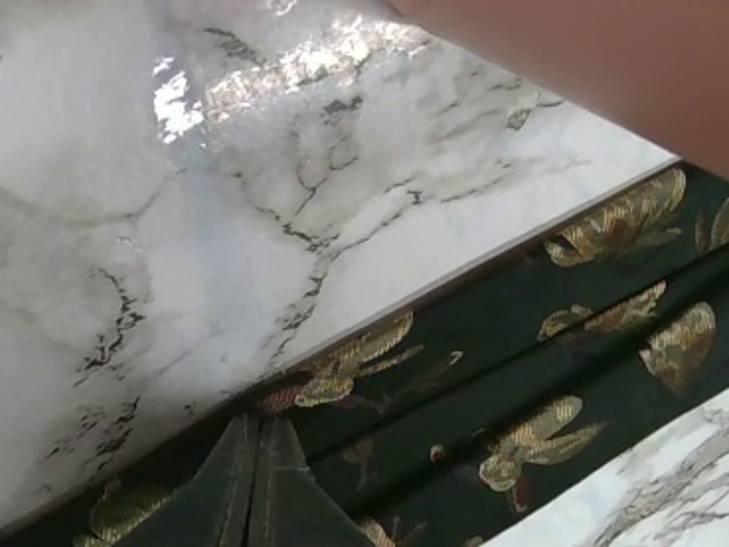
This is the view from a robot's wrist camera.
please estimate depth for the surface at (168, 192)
12.2 cm
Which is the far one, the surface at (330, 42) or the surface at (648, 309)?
the surface at (648, 309)
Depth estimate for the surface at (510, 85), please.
14.6 cm
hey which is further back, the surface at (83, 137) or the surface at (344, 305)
the surface at (344, 305)
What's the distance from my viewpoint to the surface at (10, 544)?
13.4 cm
